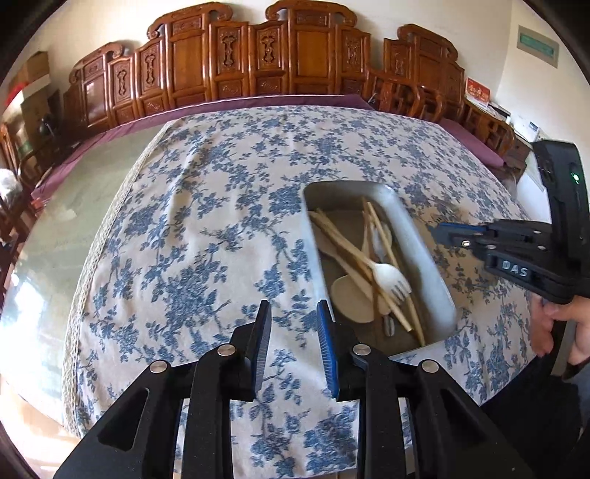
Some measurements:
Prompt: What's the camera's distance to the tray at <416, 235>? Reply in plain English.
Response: Close to 8.9 in.

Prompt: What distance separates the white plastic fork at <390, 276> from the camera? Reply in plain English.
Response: I'd estimate 8.3 in.

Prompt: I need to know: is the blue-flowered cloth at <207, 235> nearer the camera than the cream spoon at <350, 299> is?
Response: nope

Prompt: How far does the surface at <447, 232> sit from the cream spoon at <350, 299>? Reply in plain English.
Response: Somewhere around 4.4 in.

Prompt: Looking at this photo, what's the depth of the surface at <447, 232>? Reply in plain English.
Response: Around 6.9 in.

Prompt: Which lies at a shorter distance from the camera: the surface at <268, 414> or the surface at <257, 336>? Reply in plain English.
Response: The surface at <257, 336>, by the look of it.

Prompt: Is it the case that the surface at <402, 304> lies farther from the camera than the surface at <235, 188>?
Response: nope

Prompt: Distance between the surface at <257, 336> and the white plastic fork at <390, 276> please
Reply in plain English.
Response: It comes to 6.4 in.

